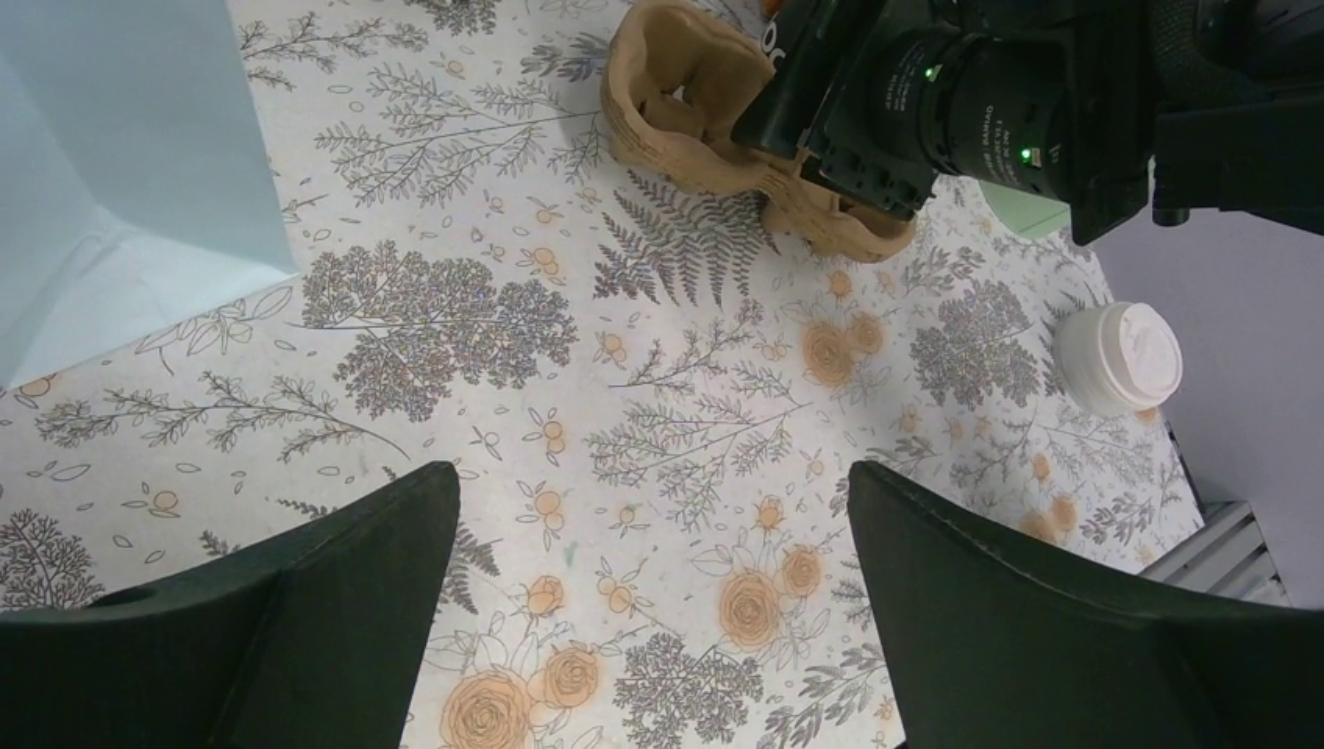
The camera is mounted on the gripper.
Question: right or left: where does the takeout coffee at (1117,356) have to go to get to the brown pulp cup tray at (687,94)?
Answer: Left.

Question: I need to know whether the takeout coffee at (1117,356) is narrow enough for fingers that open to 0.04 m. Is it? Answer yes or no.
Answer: No.

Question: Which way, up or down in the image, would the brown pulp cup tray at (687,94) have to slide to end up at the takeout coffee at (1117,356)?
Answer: Down.

